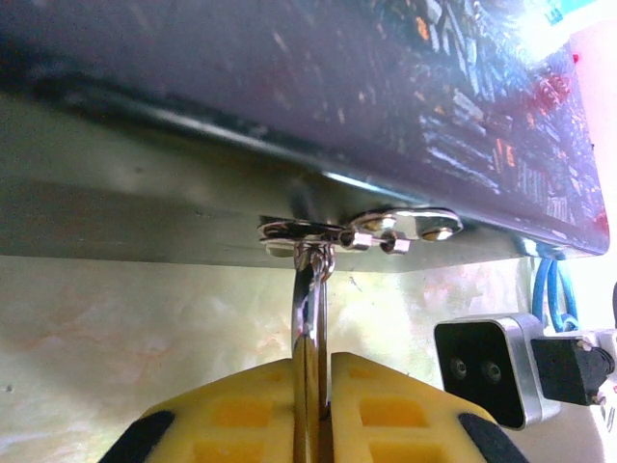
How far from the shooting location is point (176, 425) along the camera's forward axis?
0.198 feet

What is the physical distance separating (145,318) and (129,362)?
1.3 centimetres

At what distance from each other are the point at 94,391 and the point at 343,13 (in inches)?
4.31

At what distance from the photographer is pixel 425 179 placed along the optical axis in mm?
69

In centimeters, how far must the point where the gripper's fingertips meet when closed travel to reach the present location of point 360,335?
8.9

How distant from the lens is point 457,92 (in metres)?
0.086

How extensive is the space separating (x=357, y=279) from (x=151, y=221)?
0.406 ft

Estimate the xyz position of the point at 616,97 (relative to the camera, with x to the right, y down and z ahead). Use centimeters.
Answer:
(51.1, -22.1, 62.3)

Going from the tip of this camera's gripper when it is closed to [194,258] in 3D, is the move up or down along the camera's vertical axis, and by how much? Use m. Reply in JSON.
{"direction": "up", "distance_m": 0.022}

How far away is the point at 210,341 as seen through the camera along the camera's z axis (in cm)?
12.7

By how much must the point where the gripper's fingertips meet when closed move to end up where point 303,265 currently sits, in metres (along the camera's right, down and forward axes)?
(-0.002, -0.023, -0.018)

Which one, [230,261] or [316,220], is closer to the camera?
[316,220]

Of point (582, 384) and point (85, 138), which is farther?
point (582, 384)

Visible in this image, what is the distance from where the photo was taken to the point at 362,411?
0.231ft

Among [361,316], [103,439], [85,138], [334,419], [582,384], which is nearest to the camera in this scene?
[85,138]

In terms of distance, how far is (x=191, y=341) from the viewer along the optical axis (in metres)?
0.123

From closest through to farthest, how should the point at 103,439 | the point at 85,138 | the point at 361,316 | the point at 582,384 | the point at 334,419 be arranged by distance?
the point at 85,138
the point at 334,419
the point at 103,439
the point at 582,384
the point at 361,316

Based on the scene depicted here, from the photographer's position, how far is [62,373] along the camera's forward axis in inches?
3.85

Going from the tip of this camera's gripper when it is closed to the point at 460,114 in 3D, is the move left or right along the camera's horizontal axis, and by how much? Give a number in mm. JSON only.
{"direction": "right", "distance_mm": 33}

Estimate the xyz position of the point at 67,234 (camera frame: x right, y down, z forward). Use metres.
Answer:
(-0.051, 0.001, 0.079)

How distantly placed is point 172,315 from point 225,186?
0.255 ft

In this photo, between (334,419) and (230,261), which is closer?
(334,419)

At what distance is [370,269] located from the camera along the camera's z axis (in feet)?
0.589

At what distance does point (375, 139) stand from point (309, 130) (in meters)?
0.014

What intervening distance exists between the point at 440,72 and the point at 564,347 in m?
0.116

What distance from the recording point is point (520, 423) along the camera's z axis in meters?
0.141

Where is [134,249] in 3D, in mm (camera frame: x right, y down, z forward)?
(-45, 5, 97)
